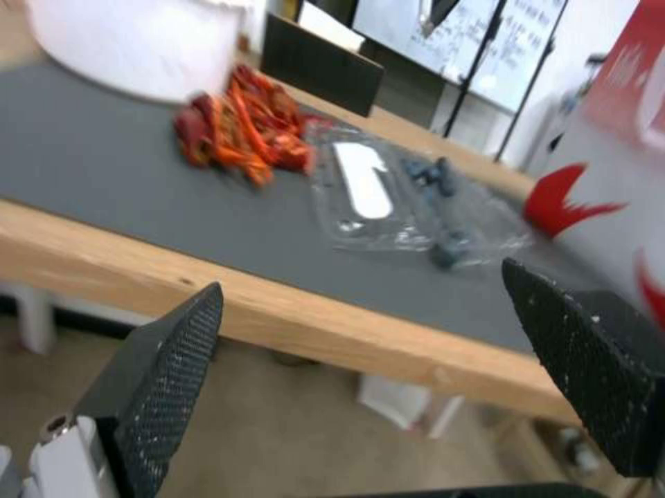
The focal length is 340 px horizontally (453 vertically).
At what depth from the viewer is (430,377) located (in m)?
0.234

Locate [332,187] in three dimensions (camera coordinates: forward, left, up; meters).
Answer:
(0.335, -0.001, 0.049)

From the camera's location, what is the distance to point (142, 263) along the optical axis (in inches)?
7.45

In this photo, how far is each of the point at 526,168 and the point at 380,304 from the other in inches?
131.86

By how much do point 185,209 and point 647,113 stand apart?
0.575m

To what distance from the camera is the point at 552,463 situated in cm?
123.3

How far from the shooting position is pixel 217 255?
216mm

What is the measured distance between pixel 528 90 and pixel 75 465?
3169mm

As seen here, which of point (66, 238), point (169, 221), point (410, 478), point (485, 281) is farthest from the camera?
point (410, 478)

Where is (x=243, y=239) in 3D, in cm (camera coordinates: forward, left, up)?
(23.8, 6.3, 0.7)

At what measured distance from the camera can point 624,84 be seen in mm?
472

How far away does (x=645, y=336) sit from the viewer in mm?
75

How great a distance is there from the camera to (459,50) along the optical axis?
2.426 m

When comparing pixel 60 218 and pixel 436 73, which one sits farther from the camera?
pixel 436 73

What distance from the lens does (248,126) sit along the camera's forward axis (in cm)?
31.3

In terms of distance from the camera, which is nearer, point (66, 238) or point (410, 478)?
point (66, 238)

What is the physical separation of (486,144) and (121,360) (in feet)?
10.761

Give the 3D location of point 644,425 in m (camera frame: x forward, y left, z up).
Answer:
(0.068, -0.063, -0.026)

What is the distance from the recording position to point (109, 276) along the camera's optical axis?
180 mm

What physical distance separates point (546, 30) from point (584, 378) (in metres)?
3.094

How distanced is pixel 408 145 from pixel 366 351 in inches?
18.96

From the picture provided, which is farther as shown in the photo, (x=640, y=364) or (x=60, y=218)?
(x=60, y=218)

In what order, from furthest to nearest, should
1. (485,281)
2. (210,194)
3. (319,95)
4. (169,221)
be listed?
(319,95)
(485,281)
(210,194)
(169,221)
